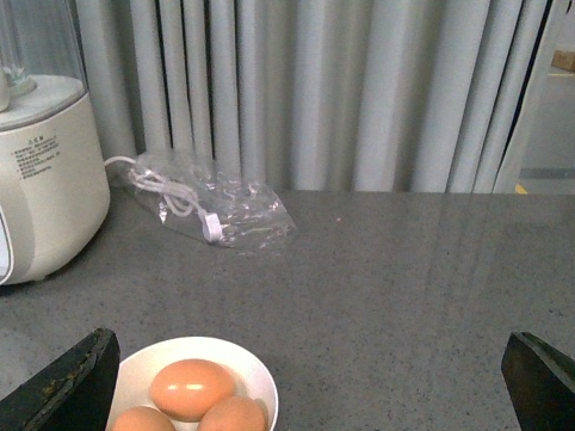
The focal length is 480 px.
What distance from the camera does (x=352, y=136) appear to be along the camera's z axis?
2.270 feet

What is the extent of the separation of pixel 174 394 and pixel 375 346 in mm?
180

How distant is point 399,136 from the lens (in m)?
0.669

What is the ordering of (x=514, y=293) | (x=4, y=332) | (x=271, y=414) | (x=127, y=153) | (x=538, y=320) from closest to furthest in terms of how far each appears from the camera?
(x=271, y=414) → (x=4, y=332) → (x=538, y=320) → (x=514, y=293) → (x=127, y=153)

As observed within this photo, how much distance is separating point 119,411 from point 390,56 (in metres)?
0.508

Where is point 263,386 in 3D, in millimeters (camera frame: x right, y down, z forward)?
(-17, 116, 317)

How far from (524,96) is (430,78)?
0.123 m

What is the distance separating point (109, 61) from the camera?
58.5 centimetres

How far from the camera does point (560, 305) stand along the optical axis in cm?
47.0

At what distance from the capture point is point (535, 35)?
1.941ft

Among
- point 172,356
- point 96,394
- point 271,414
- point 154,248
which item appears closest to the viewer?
point 96,394

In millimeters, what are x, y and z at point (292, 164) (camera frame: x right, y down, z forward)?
(7, -75, 706)

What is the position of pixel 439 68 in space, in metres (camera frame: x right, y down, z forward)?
(0.197, -0.190, 0.634)

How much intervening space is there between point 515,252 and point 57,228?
0.496 metres

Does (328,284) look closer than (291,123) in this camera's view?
Yes

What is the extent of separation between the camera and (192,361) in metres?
0.333

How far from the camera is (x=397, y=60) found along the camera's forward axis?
0.604 m

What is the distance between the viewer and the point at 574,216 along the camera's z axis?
63.7 centimetres

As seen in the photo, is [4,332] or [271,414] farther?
[4,332]

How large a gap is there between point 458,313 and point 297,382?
0.588ft

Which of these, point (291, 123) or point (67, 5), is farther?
point (291, 123)

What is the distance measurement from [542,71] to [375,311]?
1.320ft

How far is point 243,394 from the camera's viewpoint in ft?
1.073
